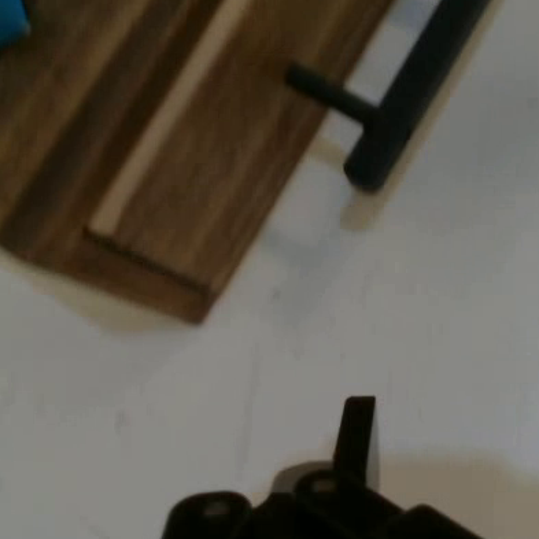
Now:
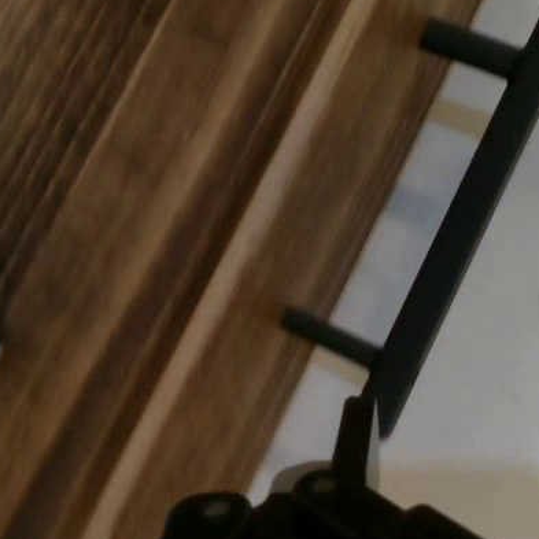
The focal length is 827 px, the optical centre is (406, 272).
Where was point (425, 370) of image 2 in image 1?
[415, 162]
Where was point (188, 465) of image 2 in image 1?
[192, 186]
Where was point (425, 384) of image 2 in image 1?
[414, 174]
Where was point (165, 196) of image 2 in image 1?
out of view
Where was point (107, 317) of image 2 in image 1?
[130, 8]
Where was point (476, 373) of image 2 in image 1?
[463, 166]
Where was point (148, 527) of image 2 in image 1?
[152, 231]
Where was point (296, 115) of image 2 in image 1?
out of view
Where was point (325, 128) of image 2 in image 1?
out of view
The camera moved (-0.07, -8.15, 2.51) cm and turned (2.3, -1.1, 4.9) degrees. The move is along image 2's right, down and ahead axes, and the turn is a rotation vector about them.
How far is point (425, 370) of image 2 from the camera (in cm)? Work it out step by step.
Match in image 1: (415, 162)
Lens distortion: small
Without the rotation = (415, 162) rotated by (-2.3, 1.1, -4.9) degrees = (423, 195)
Parallax in y = 195 − 370 = -175 px
Pixels from centre = 195 − 272 = -77 px
Depth = (focal length × move down − pixels from centre × move ahead) ÷ parallax = (827 × (-8.15) − (-77) × 2.51) ÷ (-175) = (-6740.05 − (-193.27)) ÷ (-175) = -6546.78 ÷ (-175) = 37.4 cm
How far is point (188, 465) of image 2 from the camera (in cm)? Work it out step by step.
Match in image 1: (192, 186)
Lens distortion: small
Without the rotation = (192, 186) rotated by (-2.3, 1.1, -4.9) degrees = (204, 237)
Parallax in y = 237 − 465 = -228 px
Pixels from centre = 237 − 272 = -35 px
Depth = (focal length × move down − pixels from centre × move ahead) ÷ parallax = (827 × (-8.15) − (-35) × 2.51) ÷ (-228) = (-6740.05 − (-87.85)) ÷ (-228) = -6652.2 ÷ (-228) = 29.2 cm
